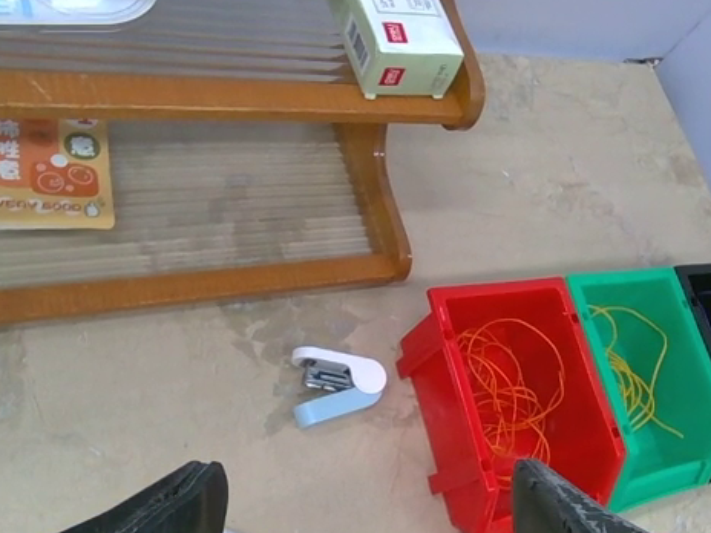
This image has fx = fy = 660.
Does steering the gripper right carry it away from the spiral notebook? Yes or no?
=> yes
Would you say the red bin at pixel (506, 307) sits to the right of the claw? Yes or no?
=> yes
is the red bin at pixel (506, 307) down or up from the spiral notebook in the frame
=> down
